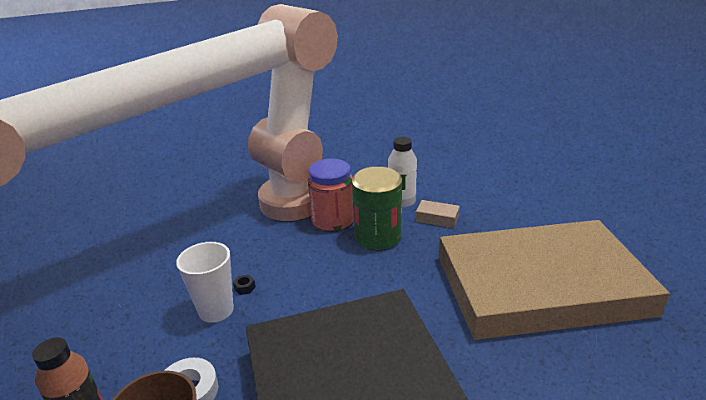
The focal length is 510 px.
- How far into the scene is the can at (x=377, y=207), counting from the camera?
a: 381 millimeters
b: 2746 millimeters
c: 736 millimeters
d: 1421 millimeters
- c
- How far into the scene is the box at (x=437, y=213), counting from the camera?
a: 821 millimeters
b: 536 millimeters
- a
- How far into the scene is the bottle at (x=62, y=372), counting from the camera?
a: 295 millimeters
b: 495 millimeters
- b
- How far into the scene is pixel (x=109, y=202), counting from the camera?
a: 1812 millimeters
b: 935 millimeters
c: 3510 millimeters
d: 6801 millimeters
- b
